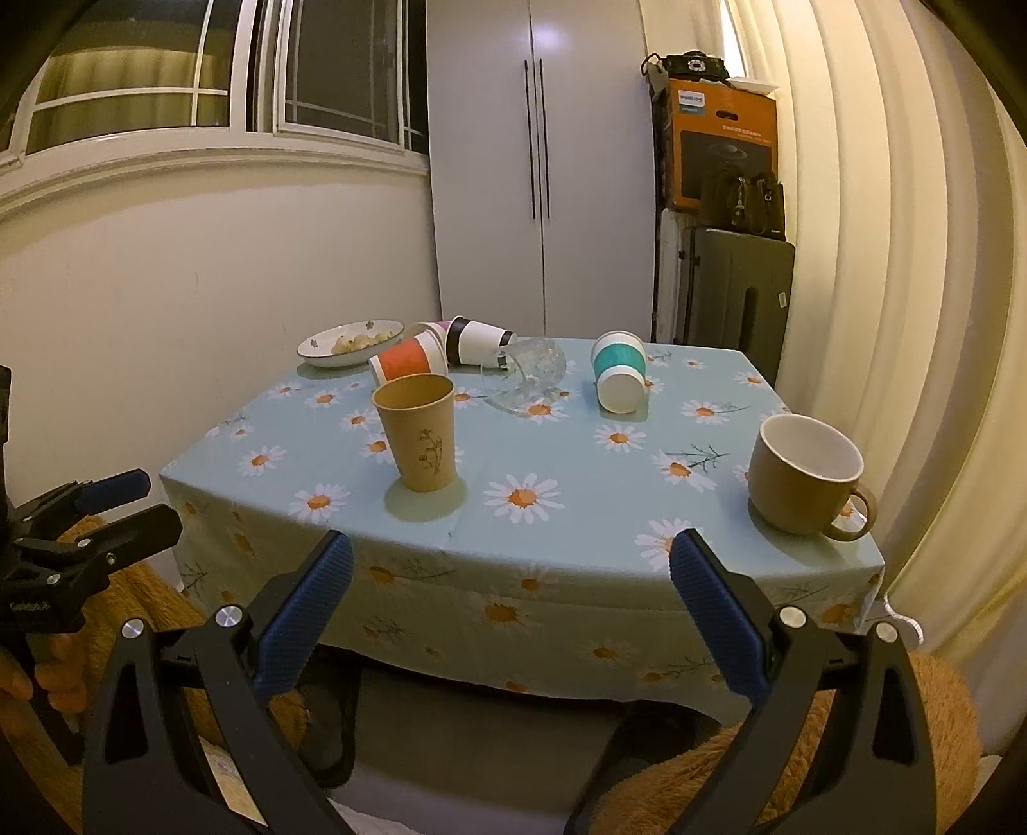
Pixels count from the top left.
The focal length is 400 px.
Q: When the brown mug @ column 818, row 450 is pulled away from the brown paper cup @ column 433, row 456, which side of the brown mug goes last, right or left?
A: left
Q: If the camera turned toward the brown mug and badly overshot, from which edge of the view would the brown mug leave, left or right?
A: left
